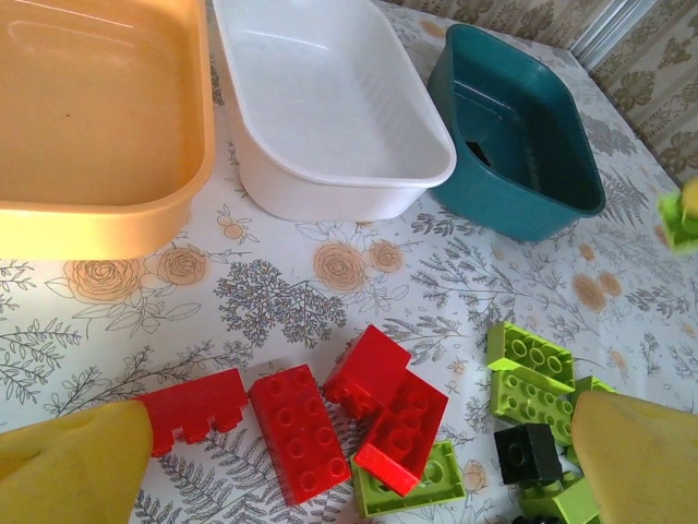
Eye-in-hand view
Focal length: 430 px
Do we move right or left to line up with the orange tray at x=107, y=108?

left

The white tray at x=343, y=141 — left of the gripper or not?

yes

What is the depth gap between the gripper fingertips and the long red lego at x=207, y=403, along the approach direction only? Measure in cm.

7.9 cm

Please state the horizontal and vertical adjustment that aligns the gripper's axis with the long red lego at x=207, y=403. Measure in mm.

70 mm to the left, 73 mm down

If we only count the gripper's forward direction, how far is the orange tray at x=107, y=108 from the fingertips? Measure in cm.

24.1 cm

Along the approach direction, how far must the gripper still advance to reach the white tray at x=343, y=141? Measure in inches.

12.4 in

